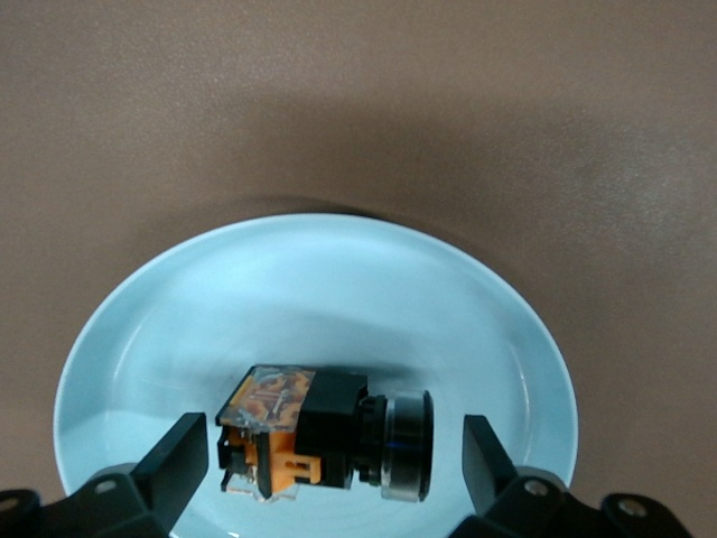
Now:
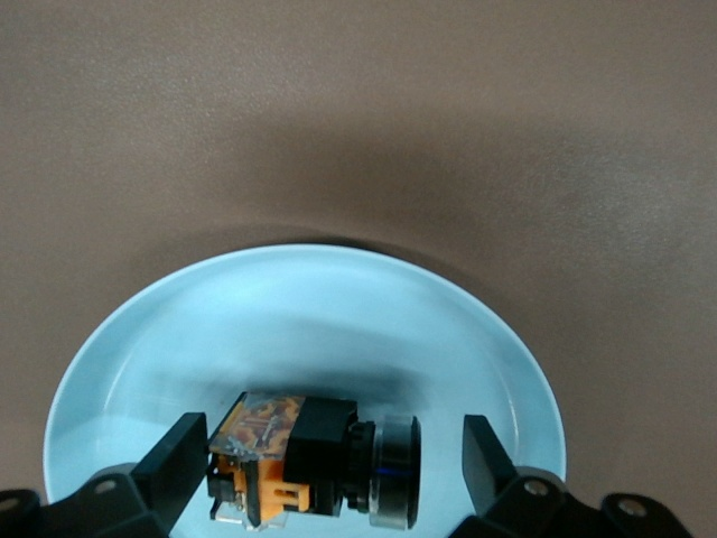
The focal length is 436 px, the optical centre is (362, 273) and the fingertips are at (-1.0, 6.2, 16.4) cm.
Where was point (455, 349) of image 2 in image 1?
[467, 324]
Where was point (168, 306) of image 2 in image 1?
[175, 279]
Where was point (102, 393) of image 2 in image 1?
[108, 376]
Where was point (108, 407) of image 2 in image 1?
[114, 390]
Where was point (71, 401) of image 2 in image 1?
[77, 384]
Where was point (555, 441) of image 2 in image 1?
[567, 418]
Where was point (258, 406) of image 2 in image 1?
[267, 380]
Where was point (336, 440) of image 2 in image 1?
[348, 413]
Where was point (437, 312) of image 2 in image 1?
[449, 286]
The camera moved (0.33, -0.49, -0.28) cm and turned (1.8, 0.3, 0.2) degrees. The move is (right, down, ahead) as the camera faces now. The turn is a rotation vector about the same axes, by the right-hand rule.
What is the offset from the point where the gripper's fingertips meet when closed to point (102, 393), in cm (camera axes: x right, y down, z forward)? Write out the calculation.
Match in image 1: (108, 376)
Lens distortion: small, but the shift is too small to rely on once the turn is undone
Depth by eye ≈ 15.5 cm
Right of the camera = (x − centre x) × depth ÷ focal length = (102 − 362) × 15.5 ÷ 436 = -9.2 cm
Down from the camera = (y − centre y) × depth ÷ focal length = (393 − 273) × 15.5 ÷ 436 = 4.3 cm
From the fingertips = (right, down, depth) − fingertips = (-9.2, 4.3, 15.5) − (-1.0, 6.2, 16.4) = (-8.2, -1.9, -0.9) cm
Is that point where the fingertips would close? no
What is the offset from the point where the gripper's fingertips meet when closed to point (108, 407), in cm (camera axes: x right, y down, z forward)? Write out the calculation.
Match in image 1: (114, 390)
Lens distortion: small, but the shift is too small to rely on once the turn is undone
Depth by eye ≈ 15.8 cm
Right of the camera = (x − centre x) × depth ÷ focal length = (108 − 362) × 15.8 ÷ 436 = -9.2 cm
Down from the camera = (y − centre y) × depth ÷ focal length = (407 − 273) × 15.8 ÷ 436 = 4.9 cm
From the fingertips = (right, down, depth) − fingertips = (-9.2, 4.9, 15.8) − (-1.0, 6.2, 16.4) = (-8.2, -1.3, -0.6) cm
Is that point where the fingertips would close? no
